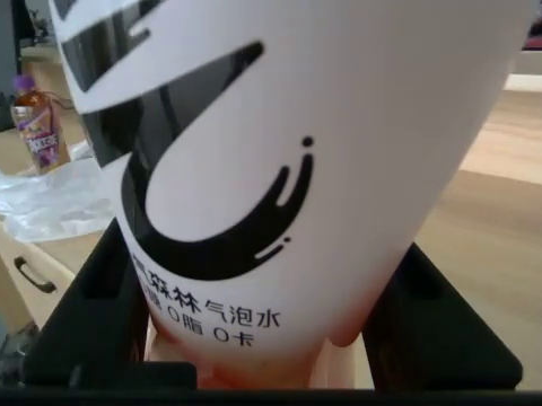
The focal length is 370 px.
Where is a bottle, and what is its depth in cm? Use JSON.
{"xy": [34, 112], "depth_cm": 55.6}
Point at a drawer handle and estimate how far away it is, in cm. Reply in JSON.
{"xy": [49, 289], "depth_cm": 58.5}
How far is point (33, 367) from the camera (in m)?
0.07
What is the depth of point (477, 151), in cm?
54.9
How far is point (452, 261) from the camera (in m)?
0.42
